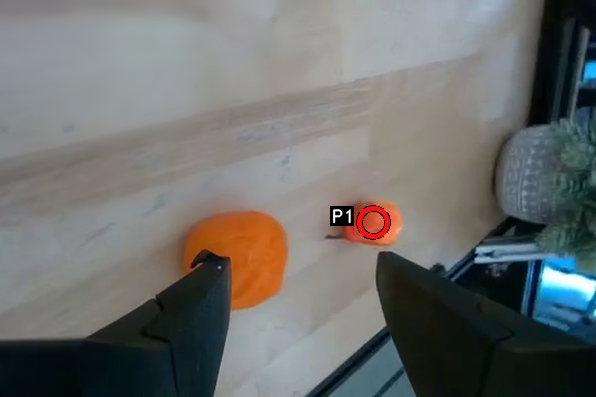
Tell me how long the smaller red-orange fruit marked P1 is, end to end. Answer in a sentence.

The actual length of the smaller red-orange fruit marked P1 is close to 1.4 inches.

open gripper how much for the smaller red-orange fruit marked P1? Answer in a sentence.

The true width of the smaller red-orange fruit marked P1 is 1.0 inches.

